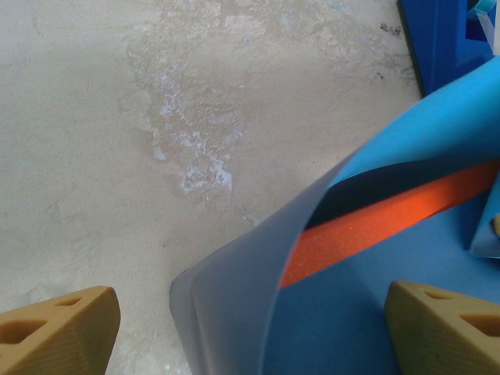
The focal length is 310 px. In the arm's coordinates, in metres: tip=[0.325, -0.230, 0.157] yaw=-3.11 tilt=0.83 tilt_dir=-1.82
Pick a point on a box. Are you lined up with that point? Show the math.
Box: pixel (375, 226)
Spot straight below the gripper: (193, 292)
Gap right in the picture ~ 0.039 m
Gap up in the picture ~ 0.022 m
Picture right, in the arm's axes = (cos(yaw), sin(yaw)) = (cos(-3.11), sin(-3.11)) = (-1.000, -0.032)
Picture up, in the arm's axes = (-sin(yaw), cos(yaw)) = (0.032, -1.000)
Move = gap right * picture right + gap up * picture up = 0.039 * (-1.000, -0.032) + 0.022 * (0.032, -1.000) = (-0.038, -0.023) m
Target = tip + move = (0.325, -0.230) + (-0.038, -0.023) = (0.287, -0.253) m
Length of the move = sqrt((-0.038)**2 + (-0.023)**2) = 0.044 m
Lined up (within 0.02 m)? 0.044 >= 0.02, so no
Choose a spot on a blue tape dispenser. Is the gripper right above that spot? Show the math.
Blue tape dispenser: pixel (445, 39)
Spot straight below the gripper: (193, 292)
Gap right in the picture ~ 0.238 m
Gap up in the picture ~ 0.249 m
Picture right, in the arm's axes = (cos(yaw), sin(yaw)) = (cos(-3.11), sin(-3.11)) = (-1.000, -0.032)
Picture up, in the arm's axes = (-sin(yaw), cos(yaw)) = (0.032, -1.000)
Move = gap right * picture right + gap up * picture up = 0.238 * (-1.000, -0.032) + 0.249 * (0.032, -1.000) = (-0.230, -0.257) m
Target = tip + move = (0.325, -0.230) + (-0.230, -0.257) = (0.095, -0.487) m
Length of the move = sqrt((-0.230)**2 + (-0.257)**2) = 0.345 m
Lined up (within 0.02 m)? 0.345 >= 0.02, so no
